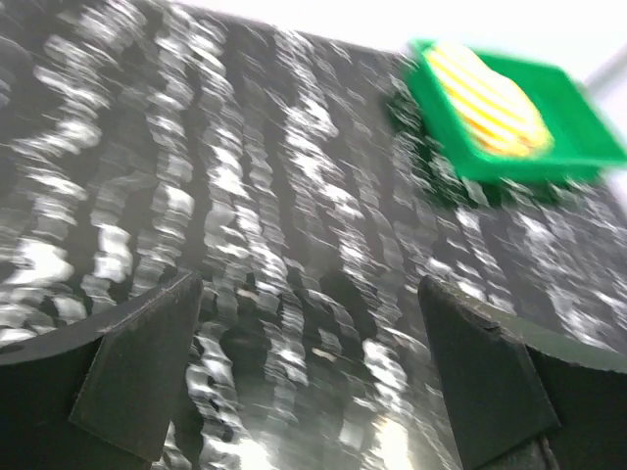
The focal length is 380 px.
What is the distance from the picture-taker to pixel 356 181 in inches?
18.95

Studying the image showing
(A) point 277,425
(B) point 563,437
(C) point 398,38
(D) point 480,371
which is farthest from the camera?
(C) point 398,38

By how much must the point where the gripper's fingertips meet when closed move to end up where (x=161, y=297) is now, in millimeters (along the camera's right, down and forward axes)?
(-44, -2, -34)

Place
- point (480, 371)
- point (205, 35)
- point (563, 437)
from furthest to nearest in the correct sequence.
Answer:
point (205, 35) > point (480, 371) > point (563, 437)

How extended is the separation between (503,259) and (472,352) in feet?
1.437

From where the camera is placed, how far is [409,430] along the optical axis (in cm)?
34.2

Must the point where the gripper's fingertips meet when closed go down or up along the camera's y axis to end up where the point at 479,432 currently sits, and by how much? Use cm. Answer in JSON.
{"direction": "down", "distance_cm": 3.1}

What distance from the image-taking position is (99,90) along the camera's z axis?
429 millimetres

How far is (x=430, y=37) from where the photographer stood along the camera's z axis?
646mm

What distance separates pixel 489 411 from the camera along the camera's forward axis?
0.093 meters

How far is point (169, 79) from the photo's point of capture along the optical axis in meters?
0.471

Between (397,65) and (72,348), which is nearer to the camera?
(72,348)

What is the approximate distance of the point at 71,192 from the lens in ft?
1.172

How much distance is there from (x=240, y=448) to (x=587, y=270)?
0.518m

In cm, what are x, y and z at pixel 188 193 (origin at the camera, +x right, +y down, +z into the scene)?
(-13.1, -4.7, 39.6)

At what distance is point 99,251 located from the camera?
0.337 metres

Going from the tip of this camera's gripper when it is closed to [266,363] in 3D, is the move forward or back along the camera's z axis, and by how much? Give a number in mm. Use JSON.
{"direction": "forward", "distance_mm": 184}

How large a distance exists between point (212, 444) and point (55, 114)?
0.362 meters

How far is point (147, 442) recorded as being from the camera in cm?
10.3

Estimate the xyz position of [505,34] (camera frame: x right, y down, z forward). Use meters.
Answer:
(0.335, -0.359, 0.665)

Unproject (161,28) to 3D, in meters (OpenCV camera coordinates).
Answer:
(-0.210, -0.286, 0.516)

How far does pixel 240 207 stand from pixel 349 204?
0.131 metres

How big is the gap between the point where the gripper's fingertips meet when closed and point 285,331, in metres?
0.216

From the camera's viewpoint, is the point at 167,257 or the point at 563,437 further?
the point at 167,257

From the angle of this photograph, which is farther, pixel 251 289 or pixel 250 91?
pixel 250 91

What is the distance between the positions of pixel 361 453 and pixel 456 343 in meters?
0.253

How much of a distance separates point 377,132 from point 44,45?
1.387 ft
